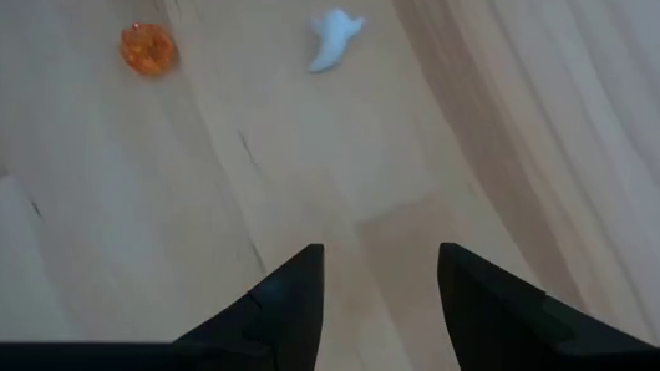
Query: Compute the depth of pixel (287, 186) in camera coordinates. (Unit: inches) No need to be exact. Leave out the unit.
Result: 8
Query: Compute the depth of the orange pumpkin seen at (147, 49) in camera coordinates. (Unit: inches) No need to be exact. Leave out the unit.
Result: 8
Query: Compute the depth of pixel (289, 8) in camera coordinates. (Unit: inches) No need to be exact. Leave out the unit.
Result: 8
